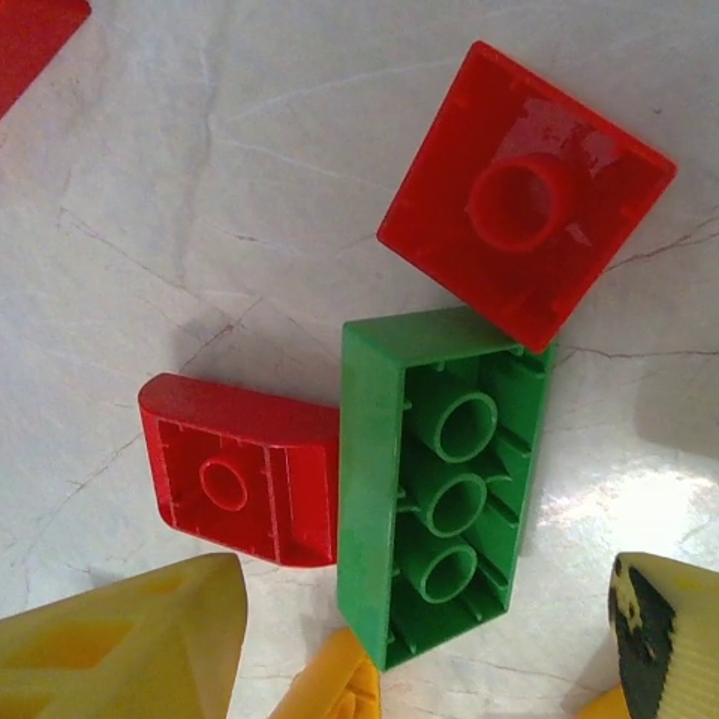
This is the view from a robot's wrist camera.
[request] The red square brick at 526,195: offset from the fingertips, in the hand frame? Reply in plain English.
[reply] The move is 1.4 centimeters right, 5.6 centimeters up and 2.0 centimeters forward.
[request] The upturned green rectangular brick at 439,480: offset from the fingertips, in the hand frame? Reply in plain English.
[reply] The move is 0.2 centimeters right, 0.9 centimeters up and 1.5 centimeters forward.
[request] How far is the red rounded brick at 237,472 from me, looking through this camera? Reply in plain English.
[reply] 12.7 centimeters or so.
